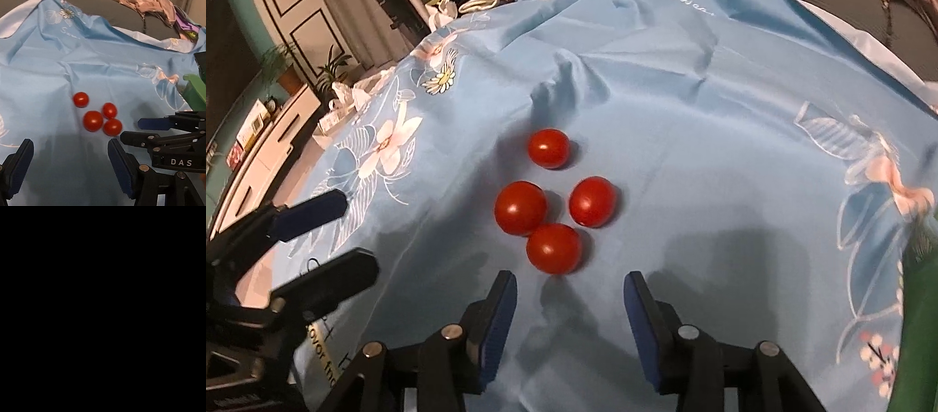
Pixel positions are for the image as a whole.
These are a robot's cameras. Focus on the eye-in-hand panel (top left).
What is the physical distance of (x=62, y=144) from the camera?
175 mm

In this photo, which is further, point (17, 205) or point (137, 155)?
point (137, 155)

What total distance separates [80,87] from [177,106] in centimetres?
23.7

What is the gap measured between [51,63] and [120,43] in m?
0.424

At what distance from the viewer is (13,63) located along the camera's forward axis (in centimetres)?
26.3

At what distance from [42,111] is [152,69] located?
0.321 metres

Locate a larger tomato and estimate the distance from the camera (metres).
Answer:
(93,121), 0.199 metres

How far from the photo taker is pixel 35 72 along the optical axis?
0.762ft

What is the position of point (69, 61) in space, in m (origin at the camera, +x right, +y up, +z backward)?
(-0.072, 0.092, -0.288)

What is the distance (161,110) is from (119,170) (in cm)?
25.2

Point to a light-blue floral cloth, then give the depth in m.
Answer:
(32, 76), 0.223 m

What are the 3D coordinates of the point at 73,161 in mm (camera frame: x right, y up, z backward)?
(-35, -76, -163)

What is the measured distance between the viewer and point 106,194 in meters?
0.142

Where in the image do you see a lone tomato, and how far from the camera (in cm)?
(80, 99), 22.9 cm

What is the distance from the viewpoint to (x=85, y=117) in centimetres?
20.1

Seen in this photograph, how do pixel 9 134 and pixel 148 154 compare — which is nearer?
pixel 9 134

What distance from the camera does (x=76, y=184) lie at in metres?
0.142

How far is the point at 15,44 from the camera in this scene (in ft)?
1.028

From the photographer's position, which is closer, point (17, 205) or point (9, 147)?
point (17, 205)

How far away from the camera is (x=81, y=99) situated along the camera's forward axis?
9.04 inches

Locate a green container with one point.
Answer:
(195,95)
